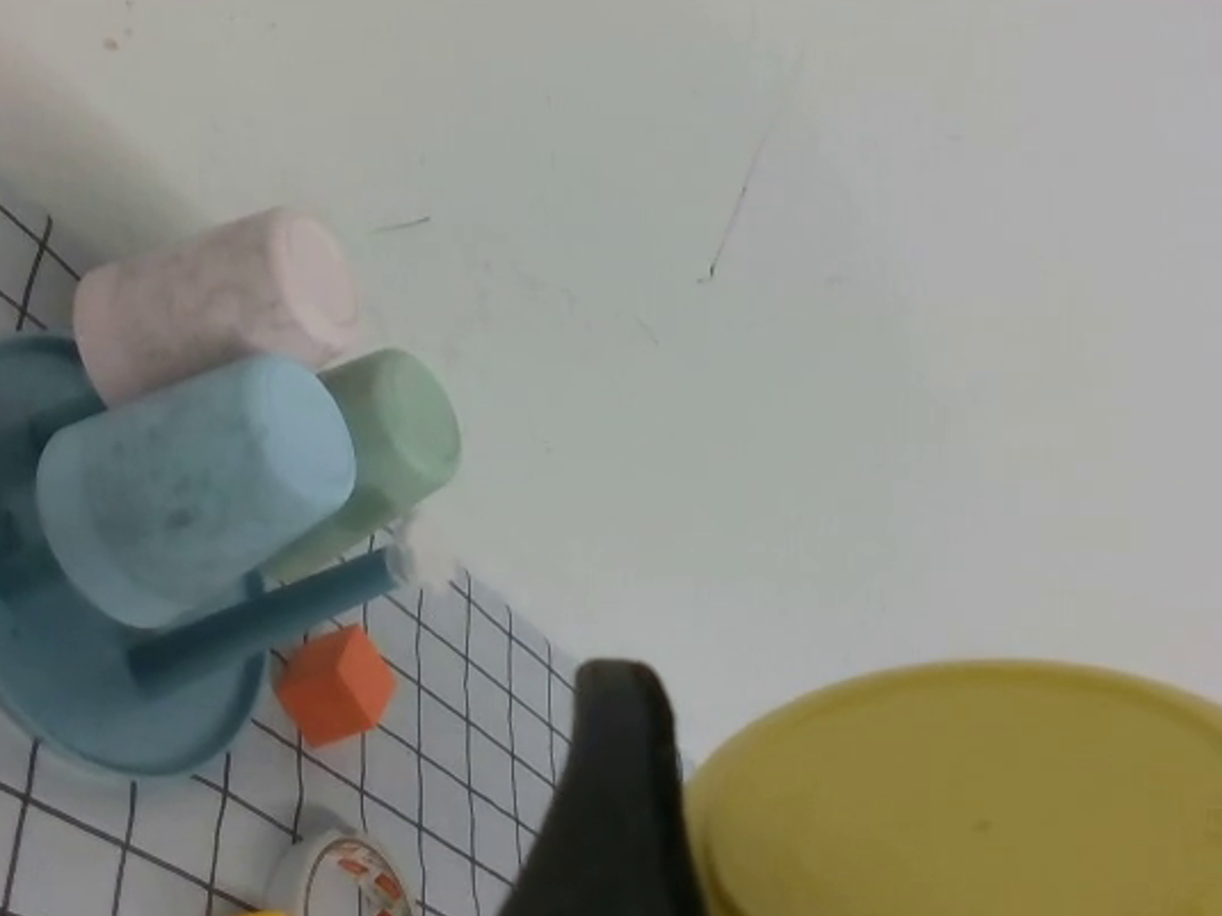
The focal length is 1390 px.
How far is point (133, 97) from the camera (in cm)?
59.6
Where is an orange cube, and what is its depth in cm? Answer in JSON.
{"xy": [330, 686], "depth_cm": 58.3}
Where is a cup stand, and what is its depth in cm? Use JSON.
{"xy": [14, 590], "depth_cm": 48.1}
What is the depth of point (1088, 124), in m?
0.611
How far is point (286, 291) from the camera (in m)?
0.467
